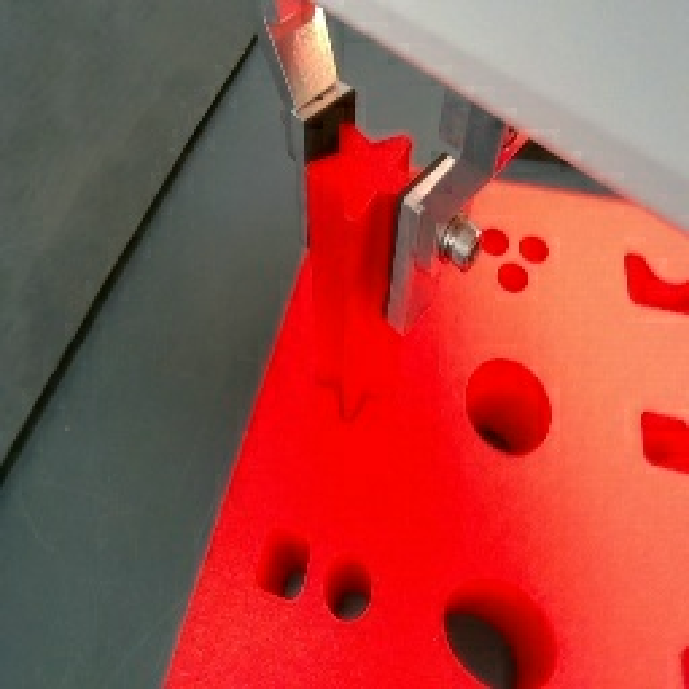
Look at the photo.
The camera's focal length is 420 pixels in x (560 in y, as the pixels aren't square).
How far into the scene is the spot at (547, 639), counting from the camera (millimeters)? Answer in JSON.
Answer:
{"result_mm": 145}
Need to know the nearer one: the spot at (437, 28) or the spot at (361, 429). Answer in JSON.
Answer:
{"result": "spot at (437, 28)"}
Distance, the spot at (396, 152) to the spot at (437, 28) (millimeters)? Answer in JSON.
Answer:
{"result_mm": 49}
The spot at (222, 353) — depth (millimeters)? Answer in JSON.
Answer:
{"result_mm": 268}
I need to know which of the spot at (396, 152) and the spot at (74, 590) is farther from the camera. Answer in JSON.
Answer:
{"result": "spot at (74, 590)"}
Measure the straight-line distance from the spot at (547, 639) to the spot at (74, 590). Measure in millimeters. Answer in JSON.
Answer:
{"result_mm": 216}
